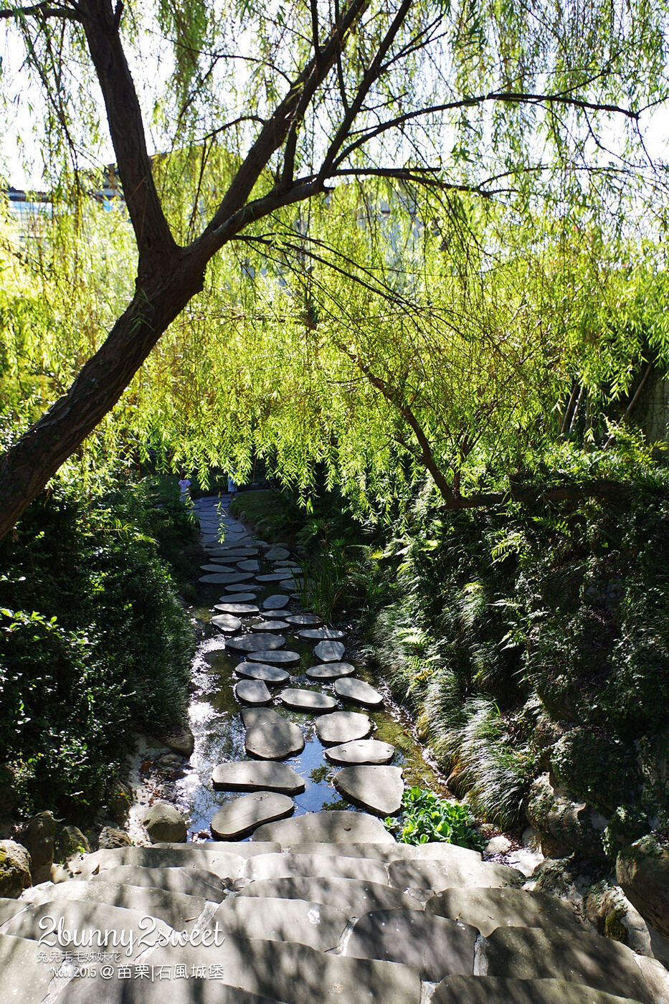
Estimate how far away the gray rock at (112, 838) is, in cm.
329.3
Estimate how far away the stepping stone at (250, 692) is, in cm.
541.8
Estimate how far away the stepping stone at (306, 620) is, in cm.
723.8
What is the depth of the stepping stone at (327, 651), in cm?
637.9
